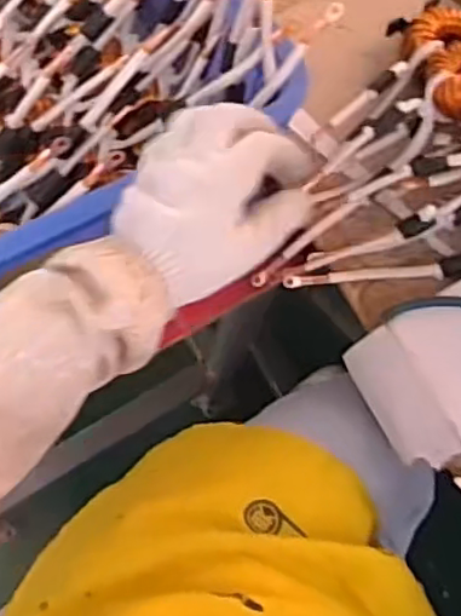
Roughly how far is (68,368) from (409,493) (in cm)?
44.2

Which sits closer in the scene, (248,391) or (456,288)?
(456,288)

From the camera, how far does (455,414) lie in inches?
24.15

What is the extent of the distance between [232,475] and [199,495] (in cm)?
3.4

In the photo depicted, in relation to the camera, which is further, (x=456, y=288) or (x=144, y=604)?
(x=456, y=288)

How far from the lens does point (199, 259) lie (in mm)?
429

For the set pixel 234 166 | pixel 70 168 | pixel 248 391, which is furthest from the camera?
pixel 248 391

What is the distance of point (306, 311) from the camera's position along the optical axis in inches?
47.10

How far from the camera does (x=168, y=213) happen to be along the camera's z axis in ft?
1.391

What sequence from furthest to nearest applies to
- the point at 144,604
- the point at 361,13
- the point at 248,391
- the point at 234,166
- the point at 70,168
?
1. the point at 248,391
2. the point at 361,13
3. the point at 70,168
4. the point at 144,604
5. the point at 234,166

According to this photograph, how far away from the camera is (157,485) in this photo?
0.595 meters

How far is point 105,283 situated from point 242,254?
89 millimetres

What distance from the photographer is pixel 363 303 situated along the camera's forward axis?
0.681m

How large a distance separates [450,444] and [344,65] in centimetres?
39.8

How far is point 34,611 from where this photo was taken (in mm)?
532

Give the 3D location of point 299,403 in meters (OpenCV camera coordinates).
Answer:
(0.071, 0.098, 0.826)

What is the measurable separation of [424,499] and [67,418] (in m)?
0.431

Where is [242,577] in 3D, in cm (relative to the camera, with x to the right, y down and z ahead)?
(0.6, 18.1, 54.2)

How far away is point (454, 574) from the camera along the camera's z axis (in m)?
1.254

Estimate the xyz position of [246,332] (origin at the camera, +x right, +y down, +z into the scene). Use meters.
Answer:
(0.023, 0.035, 1.220)

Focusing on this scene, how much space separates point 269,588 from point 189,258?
25.2 centimetres

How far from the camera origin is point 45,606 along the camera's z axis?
53.0cm

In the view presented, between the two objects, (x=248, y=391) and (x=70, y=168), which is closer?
(x=70, y=168)
